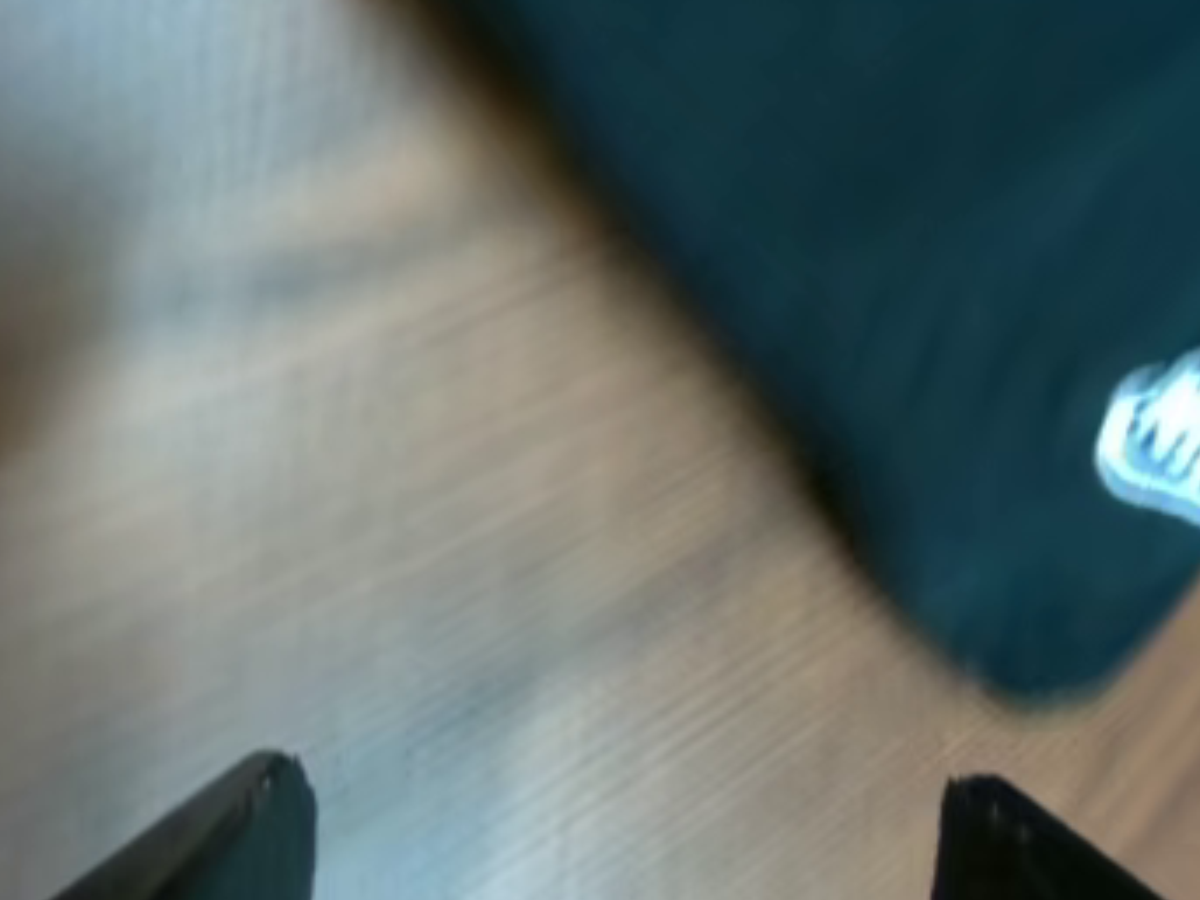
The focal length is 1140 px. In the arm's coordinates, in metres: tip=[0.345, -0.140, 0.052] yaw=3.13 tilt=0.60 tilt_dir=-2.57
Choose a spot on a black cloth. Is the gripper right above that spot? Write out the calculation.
Black cloth: at (1005, 57)
Where the gripper would land: (391, 611)
Error right in the image ≈ 0.103 m
Error up in the image ≈ 0.079 m
Image right, in the arm's axes = (cos(yaw), sin(yaw)) = (cos(3.13), sin(3.13)) = (-1.000, 0.012)
Image up, in the arm's axes = (-sin(yaw), cos(yaw)) = (-0.012, -1.000)
Move = error right * image right + error up * image up = 0.103 * (-1.000, 0.012) + 0.079 * (-0.012, -1.000) = (-0.104, -0.078) m
Target = tip + move = (0.345, -0.140) + (-0.104, -0.078) = (0.241, -0.218) m
Distance to move = sqrt((-0.104)^2 + (-0.078)^2) = 0.130 m
Lined up (within 0.02 m)? 0.130 >= 0.02, so no
